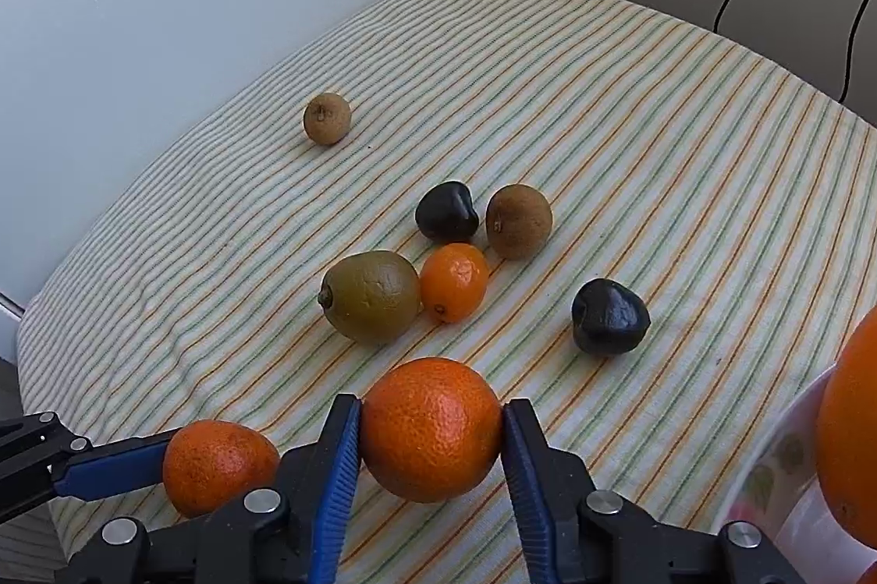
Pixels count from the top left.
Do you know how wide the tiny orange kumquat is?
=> In reality, the tiny orange kumquat is 2.4 cm wide.
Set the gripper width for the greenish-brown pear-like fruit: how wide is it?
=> The width of the greenish-brown pear-like fruit is 3.3 cm.
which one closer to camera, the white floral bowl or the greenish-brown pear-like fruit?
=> The nearer to the camera, of the white floral bowl and the greenish-brown pear-like fruit, is the white floral bowl.
